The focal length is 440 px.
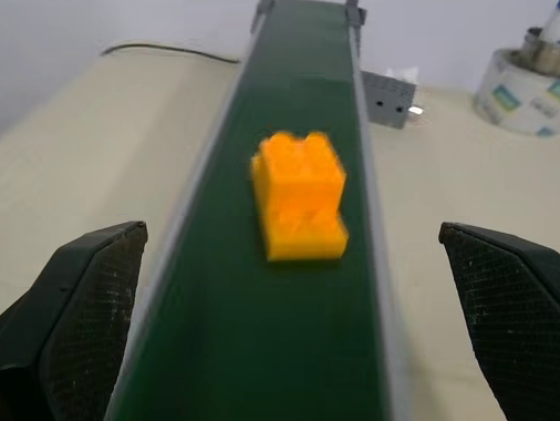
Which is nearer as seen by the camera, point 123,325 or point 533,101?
point 123,325

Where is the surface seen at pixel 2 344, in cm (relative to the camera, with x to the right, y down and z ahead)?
(-3.8, 1.8, 5.7)

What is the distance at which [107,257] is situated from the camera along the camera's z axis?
0.079 meters

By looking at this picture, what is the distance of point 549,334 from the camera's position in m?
0.069

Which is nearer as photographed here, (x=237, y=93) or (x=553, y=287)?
(x=553, y=287)

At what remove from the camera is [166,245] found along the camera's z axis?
6.47 inches

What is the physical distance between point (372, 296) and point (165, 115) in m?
0.319

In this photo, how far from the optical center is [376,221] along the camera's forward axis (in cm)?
19.3

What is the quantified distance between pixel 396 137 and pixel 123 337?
38.5cm

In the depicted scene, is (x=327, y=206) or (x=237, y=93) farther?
(x=237, y=93)

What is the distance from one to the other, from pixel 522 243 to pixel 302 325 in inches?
3.03

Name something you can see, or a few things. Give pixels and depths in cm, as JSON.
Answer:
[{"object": "block", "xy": [300, 194], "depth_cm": 16.4}]

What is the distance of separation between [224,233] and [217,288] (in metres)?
0.028

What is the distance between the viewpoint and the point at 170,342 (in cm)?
13.3

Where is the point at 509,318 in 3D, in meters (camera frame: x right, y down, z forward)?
(0.040, 0.019, 0.080)

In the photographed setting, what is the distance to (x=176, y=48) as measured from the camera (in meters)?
0.543

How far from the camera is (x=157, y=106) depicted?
0.428 meters

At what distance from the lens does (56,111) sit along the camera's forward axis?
407mm
